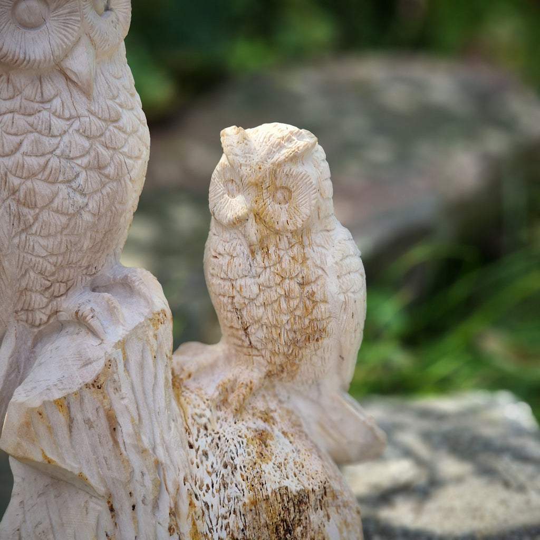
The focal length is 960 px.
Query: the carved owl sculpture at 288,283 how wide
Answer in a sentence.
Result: The carved owl sculpture at 288,283 measures 4.5 cm across.
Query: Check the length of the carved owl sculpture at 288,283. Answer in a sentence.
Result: The true length of the carved owl sculpture at 288,283, not its pixel size, is 10.0 cm.
